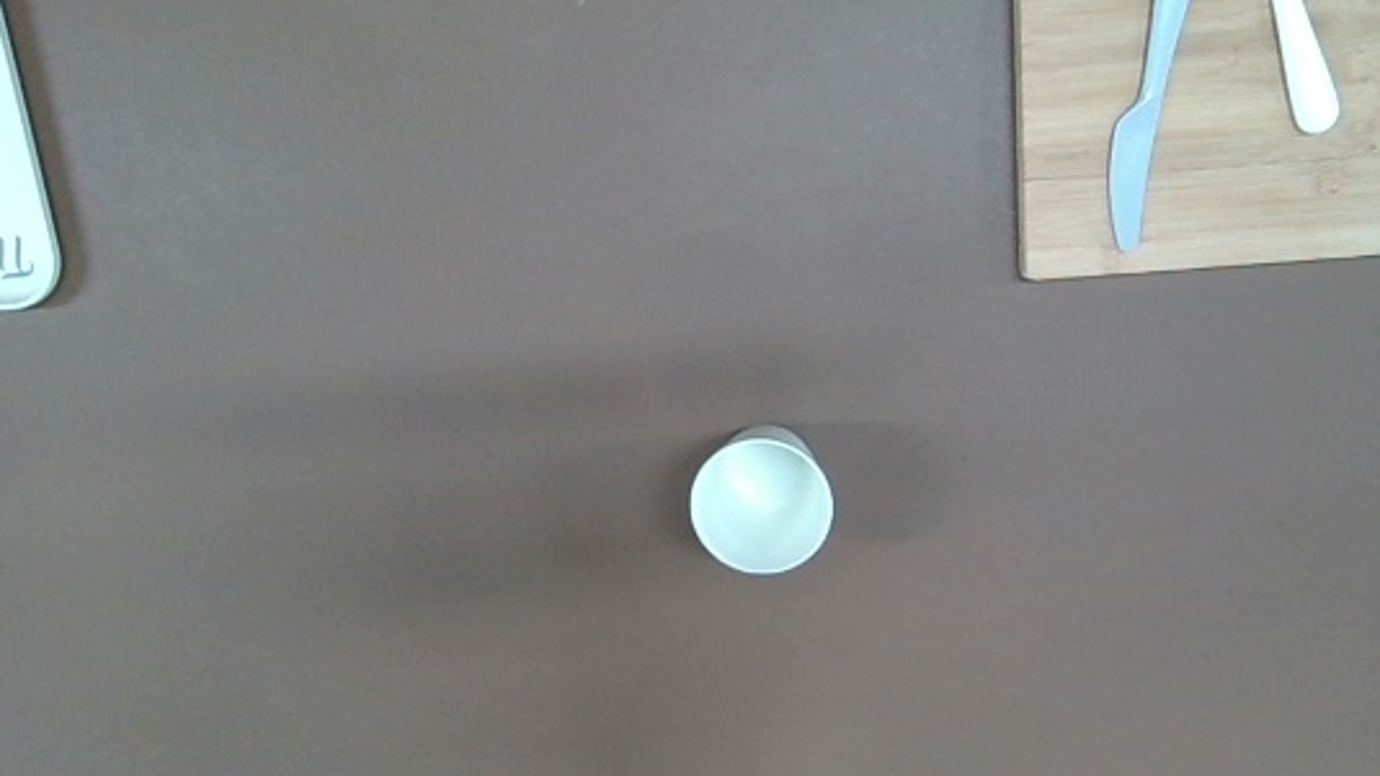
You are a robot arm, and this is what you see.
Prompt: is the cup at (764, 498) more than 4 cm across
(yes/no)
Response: Yes.

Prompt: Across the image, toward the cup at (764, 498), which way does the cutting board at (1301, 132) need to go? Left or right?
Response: Left.

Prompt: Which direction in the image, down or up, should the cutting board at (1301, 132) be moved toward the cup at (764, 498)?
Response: Down.

